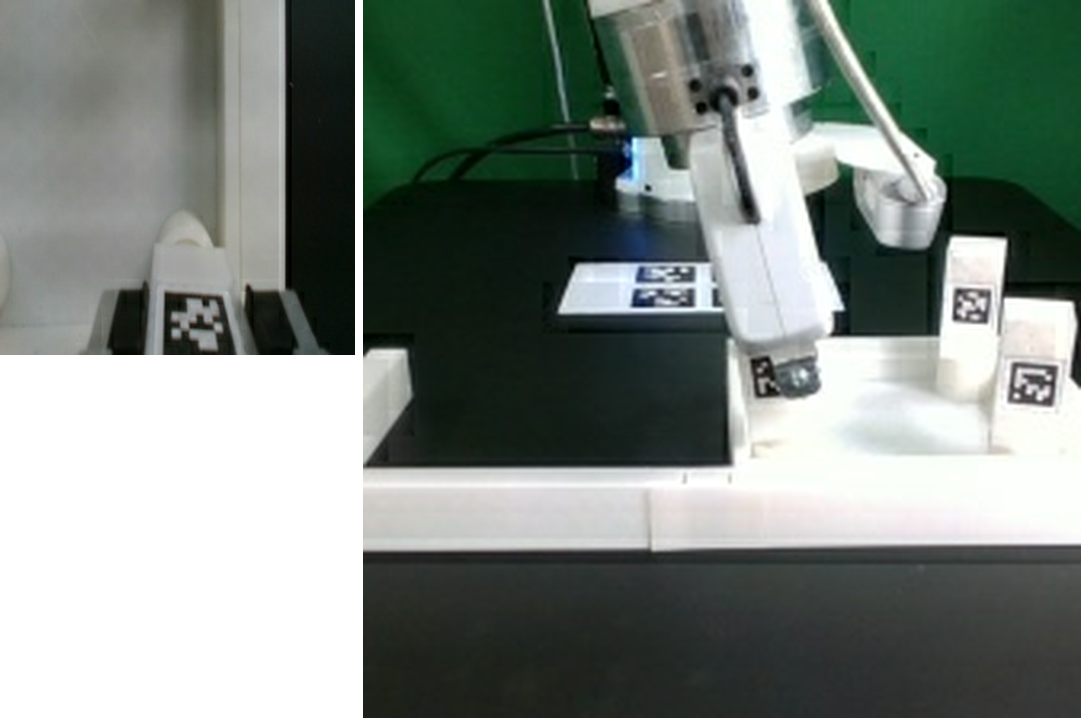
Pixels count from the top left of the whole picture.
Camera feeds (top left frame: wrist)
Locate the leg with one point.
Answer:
(197, 309)

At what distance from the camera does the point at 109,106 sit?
5.53 inches

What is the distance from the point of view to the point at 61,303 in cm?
14.6

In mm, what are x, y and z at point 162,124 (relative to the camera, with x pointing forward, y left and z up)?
(141, 10, 16)

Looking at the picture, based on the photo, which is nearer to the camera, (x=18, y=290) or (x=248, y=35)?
(x=248, y=35)

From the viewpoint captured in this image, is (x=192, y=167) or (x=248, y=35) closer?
(x=248, y=35)

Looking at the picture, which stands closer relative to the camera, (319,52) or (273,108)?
(273,108)

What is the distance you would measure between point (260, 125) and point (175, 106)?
48mm

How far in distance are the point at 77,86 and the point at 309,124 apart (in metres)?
0.13

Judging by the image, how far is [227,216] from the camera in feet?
0.39

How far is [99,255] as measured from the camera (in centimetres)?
14.5

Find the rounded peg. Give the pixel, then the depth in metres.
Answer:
(186, 233), 0.127 metres

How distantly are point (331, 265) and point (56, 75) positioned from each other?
0.17 meters

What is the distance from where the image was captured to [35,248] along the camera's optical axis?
144mm

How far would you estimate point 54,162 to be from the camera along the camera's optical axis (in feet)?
0.47

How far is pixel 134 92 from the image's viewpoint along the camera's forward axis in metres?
0.14

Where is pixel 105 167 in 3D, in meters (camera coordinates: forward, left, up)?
(0.142, 0.042, 0.002)

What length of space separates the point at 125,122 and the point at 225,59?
59 millimetres

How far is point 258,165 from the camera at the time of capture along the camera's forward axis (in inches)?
4.59
